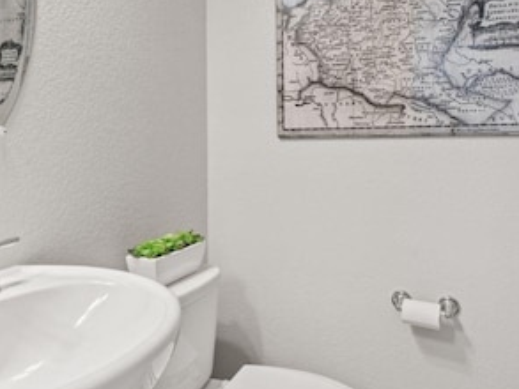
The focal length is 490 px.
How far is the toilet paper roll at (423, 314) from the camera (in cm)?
146.4
